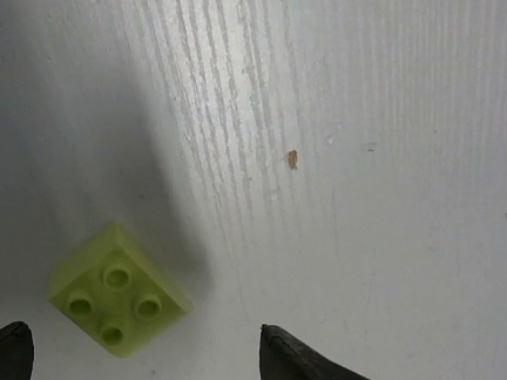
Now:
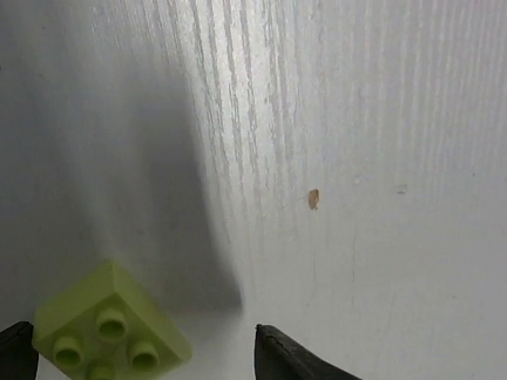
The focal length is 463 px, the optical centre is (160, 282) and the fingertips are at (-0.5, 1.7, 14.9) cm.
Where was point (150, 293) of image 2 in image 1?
[150, 251]
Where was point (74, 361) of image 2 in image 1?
[86, 311]
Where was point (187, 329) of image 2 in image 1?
[185, 286]
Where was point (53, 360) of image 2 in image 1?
[66, 312]
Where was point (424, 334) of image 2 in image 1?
[407, 286]
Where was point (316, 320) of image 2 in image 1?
[305, 276]
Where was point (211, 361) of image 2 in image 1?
[211, 318]
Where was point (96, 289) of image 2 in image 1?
[102, 245]
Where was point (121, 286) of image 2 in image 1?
[123, 241]
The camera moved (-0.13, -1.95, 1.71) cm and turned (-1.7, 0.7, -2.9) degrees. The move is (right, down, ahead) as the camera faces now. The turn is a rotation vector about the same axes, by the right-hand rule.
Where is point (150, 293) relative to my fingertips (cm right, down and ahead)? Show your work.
Match in image 1: (150, 251)
Lens distortion: small
Without the rotation = (150, 251) rotated by (1.7, -0.7, 2.9) degrees = (146, 237)
Parallax in y = 237 − 293 = -56 px
Pixels from centre = 237 − 282 = -45 px
Depth = (focal length × move down − pixels from centre × move ahead) ÷ parallax = (463 × (-1.95) − (-45) × 1.71) ÷ (-56) = (-902.85 − (-76.95)) ÷ (-56) = -825.9 ÷ (-56) = 14.7 cm
Right of the camera = (x − centre x) × depth ÷ focal length = (150 − 160) × 14.7 ÷ 463 = -0.3 cm
Down from the camera = (y − centre y) × depth ÷ focal length = (293 − 282) × 14.7 ÷ 463 = 0.3 cm
Offset = (right, down, depth) − fingertips = (-0.3, 0.3, 14.7) − (-0.5, 1.7, 14.9) = (0.2, -1.4, -0.2) cm
Between the fingers? maybe
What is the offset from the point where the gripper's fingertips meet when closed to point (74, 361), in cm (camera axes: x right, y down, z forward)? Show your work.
Match in image 1: (86, 311)
Lens distortion: small
Without the rotation = (86, 311) rotated by (1.7, -0.7, 2.9) degrees = (79, 293)
Parallax in y = 293 − 361 = -68 px
Pixels from centre = 293 − 282 = 11 px
Depth = (focal length × move down − pixels from centre × move ahead) ÷ parallax = (463 × (-1.95) − 11 × 1.71) ÷ (-68) = (-902.85 − 18.81) ÷ (-68) = -921.66 ÷ (-68) = 13.6 cm
Right of the camera = (x − centre x) × depth ÷ focal length = (74 − 160) × 13.6 ÷ 463 = -2.5 cm
Down from the camera = (y − centre y) × depth ÷ focal length = (361 − 282) × 13.6 ÷ 463 = 2.3 cm
Offset = (right, down, depth) − fingertips = (-2.5, 2.3, 13.6) − (-0.5, 1.7, 14.9) = (-2.0, 0.6, -1.3) cm
Between the fingers? yes
